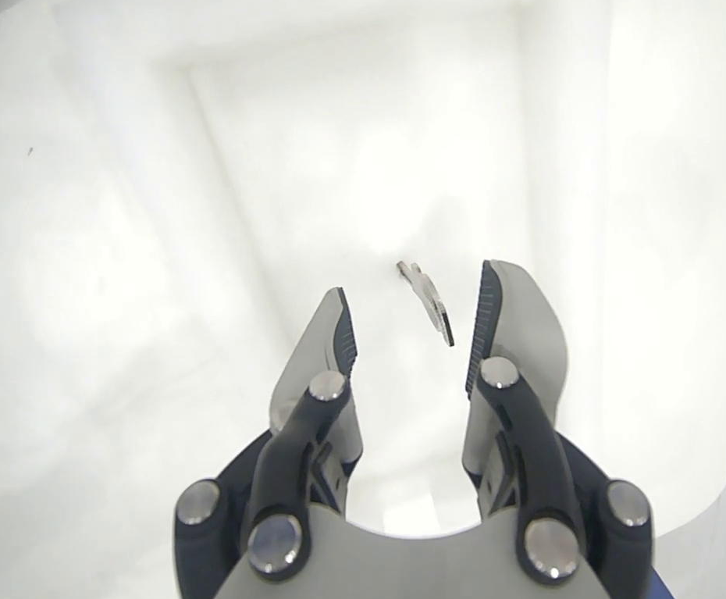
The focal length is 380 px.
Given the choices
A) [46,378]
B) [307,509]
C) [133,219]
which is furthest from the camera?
[46,378]

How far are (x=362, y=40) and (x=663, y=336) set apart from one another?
0.217 m

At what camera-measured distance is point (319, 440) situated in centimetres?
7.8

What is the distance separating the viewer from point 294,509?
64mm

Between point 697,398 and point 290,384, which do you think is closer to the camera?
point 290,384

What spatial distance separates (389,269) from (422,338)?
42 mm

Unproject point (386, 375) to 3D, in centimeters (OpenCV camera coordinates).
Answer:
(1.4, 3.9, 19.7)

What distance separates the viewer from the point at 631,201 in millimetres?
158

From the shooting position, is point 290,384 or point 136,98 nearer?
point 290,384

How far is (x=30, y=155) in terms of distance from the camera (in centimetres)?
14.6

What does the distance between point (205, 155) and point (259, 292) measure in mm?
61

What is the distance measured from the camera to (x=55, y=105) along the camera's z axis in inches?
5.51

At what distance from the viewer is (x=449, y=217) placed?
160mm

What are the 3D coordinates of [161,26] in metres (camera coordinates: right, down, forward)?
(-0.072, -0.097, 0.131)

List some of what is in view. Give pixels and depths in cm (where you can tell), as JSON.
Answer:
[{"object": "small metal key", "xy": [432, 302]}, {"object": "white foam tray", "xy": [110, 30], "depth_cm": 13.1}]

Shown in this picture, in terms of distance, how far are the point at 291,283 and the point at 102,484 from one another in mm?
161

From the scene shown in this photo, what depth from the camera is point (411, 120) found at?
0.472 feet

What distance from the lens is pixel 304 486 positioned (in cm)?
6.9
